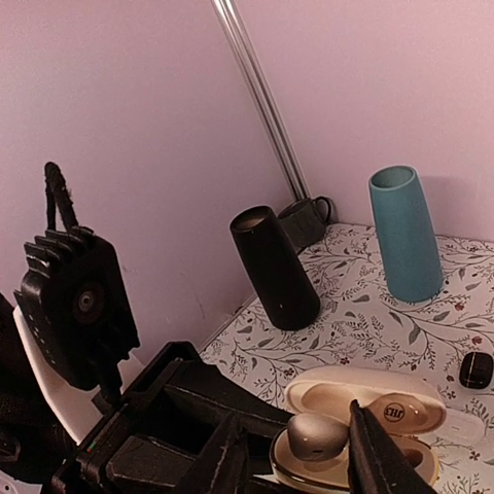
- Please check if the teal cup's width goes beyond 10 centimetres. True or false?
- False
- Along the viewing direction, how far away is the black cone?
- 54.5 centimetres
